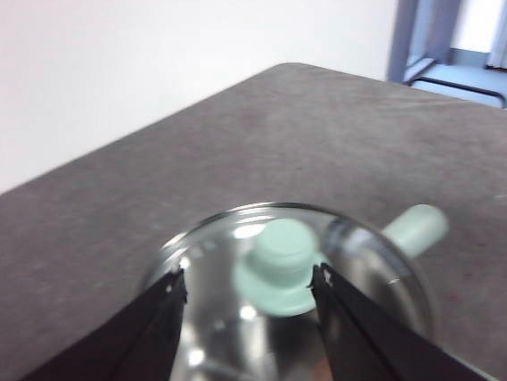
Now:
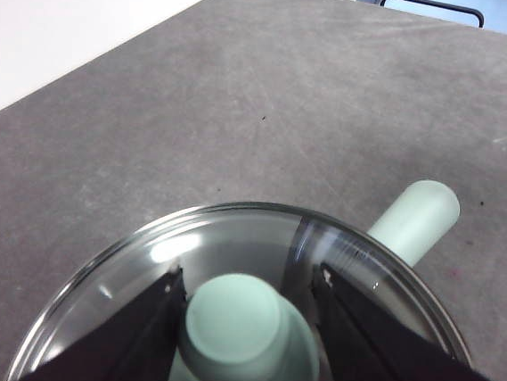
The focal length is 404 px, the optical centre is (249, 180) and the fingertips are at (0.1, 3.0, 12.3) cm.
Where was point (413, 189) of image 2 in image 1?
[411, 210]
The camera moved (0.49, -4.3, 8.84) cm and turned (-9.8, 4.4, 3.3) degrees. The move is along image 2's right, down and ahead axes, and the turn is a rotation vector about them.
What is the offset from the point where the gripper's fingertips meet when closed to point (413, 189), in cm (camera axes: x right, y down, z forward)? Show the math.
Same point in image 1: (411, 210)
Lens distortion: small
Without the rotation = (411, 210) rotated by (9.8, -4.4, -3.3) degrees = (376, 133)
Shift in y = 133 - 189 = -56 px
Pixels from centre = 133 - 180 = -47 px
Depth = (focal length * move down - pixels from centre * move ahead) / shift = (404 * (-4.3) - (-47) * 8.84) / (-56) = (-1737.2 - (-415.48)) / (-56) = -1321.72 / (-56) = 23.6 cm
Right of the camera = (x - centre x) * depth / focal length = (413 - 249) * 23.6 / 404 = 9.6 cm
Down from the camera = (y - centre y) * depth / focal length = (189 - 180) * 23.6 / 404 = 0.5 cm
From the fingertips = (right, down, depth) - fingertips = (9.6, 0.5, 23.6) - (0.1, 3.0, 12.3) = (9.5, -2.5, 11.3) cm
Is that point where the fingertips would close? no
